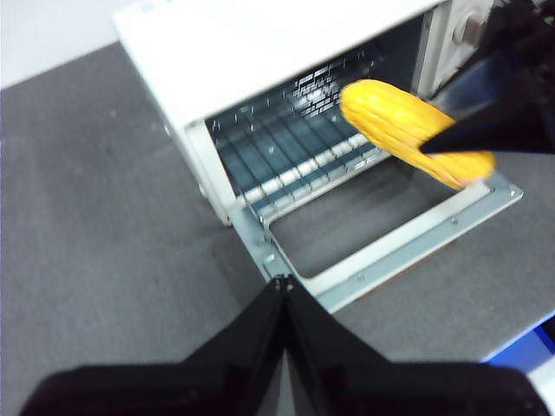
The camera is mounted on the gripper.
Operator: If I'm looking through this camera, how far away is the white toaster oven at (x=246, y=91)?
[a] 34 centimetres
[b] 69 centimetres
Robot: [a]
